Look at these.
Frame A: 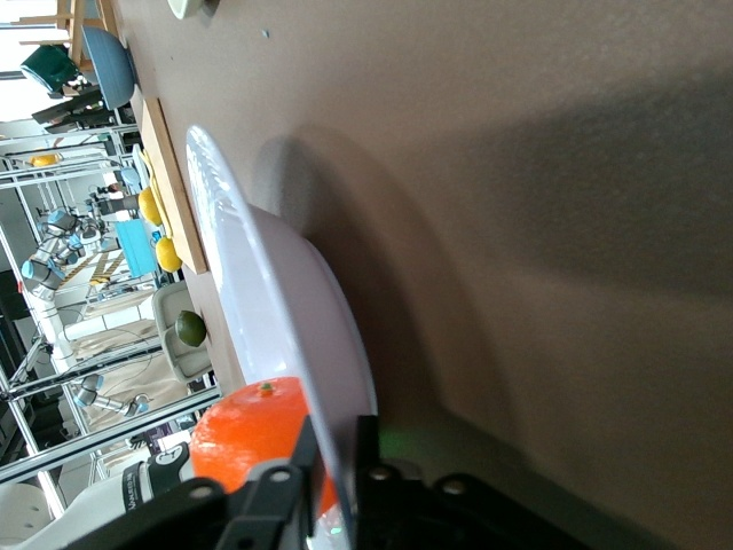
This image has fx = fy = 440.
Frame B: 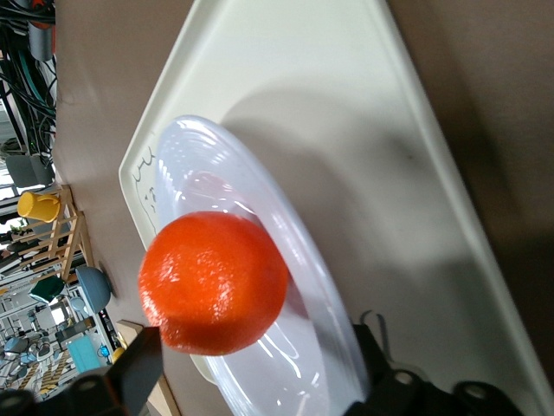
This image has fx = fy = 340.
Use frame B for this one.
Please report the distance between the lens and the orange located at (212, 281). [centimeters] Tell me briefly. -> It's about 14.7cm away.
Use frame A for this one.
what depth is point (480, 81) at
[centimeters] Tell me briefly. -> It's 9.3cm away.
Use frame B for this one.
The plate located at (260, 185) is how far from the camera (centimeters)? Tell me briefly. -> The camera is 12.1cm from the plate located at (260, 185).
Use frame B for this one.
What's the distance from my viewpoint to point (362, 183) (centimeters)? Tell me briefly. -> Somewhere near 14.2cm.
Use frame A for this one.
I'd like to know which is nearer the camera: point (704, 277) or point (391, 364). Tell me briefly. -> The closer one is point (704, 277).
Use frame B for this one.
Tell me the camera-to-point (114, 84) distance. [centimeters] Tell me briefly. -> It's about 35.6cm away.
